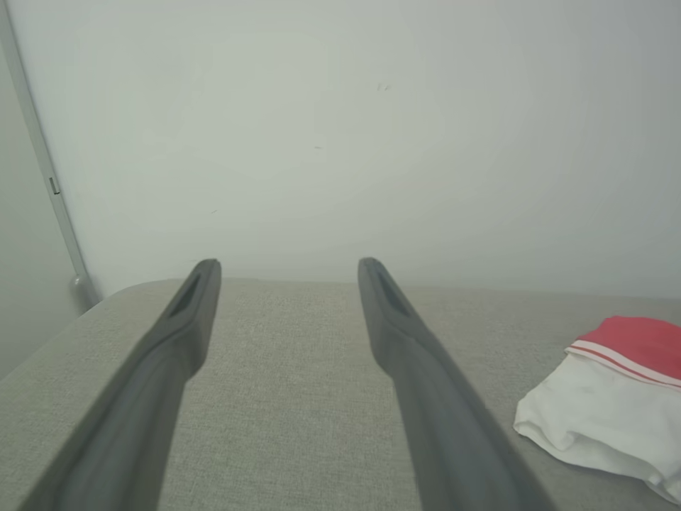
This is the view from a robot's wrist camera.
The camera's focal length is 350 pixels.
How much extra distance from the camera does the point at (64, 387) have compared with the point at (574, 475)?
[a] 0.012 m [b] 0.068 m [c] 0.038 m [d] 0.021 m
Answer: [b] 0.068 m
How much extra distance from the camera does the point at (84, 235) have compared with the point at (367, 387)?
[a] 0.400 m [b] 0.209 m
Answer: [a] 0.400 m
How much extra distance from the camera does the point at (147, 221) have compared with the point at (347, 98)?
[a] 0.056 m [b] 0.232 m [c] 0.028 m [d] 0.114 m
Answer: [d] 0.114 m
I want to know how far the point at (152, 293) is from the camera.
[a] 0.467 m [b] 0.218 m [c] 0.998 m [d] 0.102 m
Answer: [a] 0.467 m
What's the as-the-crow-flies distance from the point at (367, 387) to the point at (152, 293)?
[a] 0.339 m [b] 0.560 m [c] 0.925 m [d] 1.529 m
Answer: [a] 0.339 m
